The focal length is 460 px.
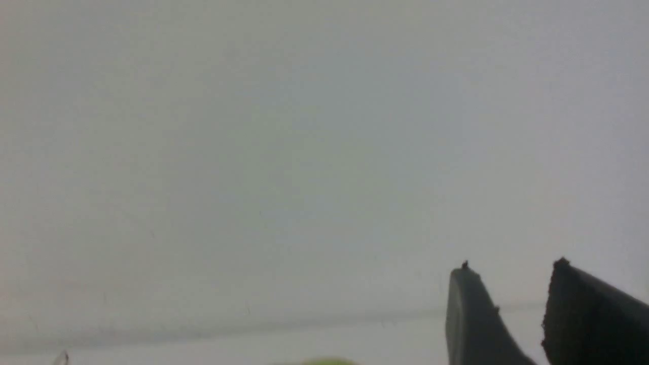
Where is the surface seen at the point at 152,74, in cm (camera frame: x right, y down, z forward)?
(-25.7, -16.4, 65.2)

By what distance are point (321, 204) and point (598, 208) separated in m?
0.426

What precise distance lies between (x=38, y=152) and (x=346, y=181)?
0.460 meters

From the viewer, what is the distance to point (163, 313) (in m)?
0.765

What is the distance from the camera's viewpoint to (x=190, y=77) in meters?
0.654

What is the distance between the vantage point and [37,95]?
661 mm

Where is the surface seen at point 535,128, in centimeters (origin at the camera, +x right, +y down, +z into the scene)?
(29.4, -9.1, 67.7)

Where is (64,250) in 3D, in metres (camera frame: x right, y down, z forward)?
(-0.430, 0.095, 0.737)

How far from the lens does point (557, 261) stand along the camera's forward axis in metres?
0.733

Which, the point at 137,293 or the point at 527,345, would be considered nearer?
the point at 527,345

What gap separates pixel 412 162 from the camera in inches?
27.21

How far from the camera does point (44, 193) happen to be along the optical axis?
0.707 m

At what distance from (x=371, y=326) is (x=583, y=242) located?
0.363 meters

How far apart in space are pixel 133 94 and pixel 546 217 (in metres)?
0.643

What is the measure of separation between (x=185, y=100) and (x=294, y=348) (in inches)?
16.31

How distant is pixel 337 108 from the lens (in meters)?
0.667

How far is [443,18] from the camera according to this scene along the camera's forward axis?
2.073ft

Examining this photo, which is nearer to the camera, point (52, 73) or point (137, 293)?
point (52, 73)

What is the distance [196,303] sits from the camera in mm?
760

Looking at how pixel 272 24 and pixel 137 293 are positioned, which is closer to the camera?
pixel 272 24

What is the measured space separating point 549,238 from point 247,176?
0.479 meters
